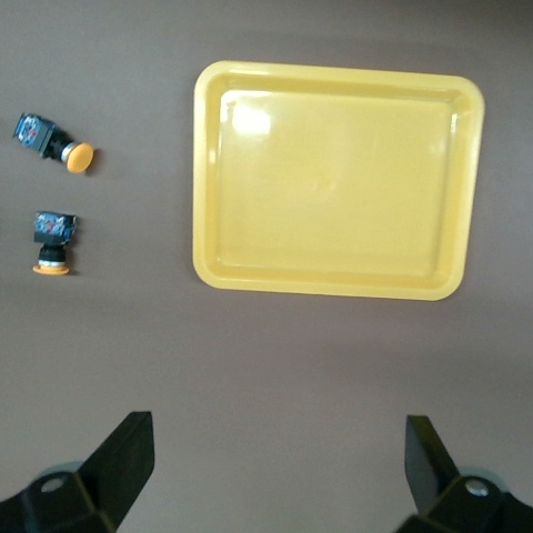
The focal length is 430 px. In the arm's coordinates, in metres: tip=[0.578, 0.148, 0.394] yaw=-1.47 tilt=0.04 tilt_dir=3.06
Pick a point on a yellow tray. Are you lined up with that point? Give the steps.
Yellow tray: pixel (337, 172)
Spot straight below the gripper: (302, 265)
Gap right in the image ≈ 0.045 m
Gap up in the image ≈ 0.116 m
Image right, in the arm's axes = (cos(yaw), sin(yaw)) = (cos(-1.47), sin(-1.47)) = (0.101, -0.995)
Image up, in the arm's axes = (-sin(yaw), cos(yaw)) = (0.995, 0.101)
Move = gap right * image right + gap up * image up = 0.045 * (0.101, -0.995) + 0.116 * (0.995, 0.101) = (0.120, -0.033) m
Goal = tip + move = (0.578, 0.148) + (0.120, -0.033) = (0.698, 0.115) m
Distance to move = sqrt(0.120^2 + (-0.033)^2) = 0.124 m
Lined up (within 0.02 m)? 0.124 >= 0.02, so no
